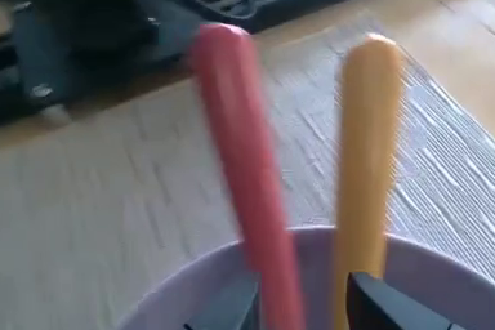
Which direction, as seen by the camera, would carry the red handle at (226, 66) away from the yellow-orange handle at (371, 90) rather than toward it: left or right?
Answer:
left
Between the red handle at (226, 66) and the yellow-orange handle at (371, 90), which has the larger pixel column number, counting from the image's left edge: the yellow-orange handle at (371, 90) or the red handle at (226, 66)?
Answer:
the yellow-orange handle
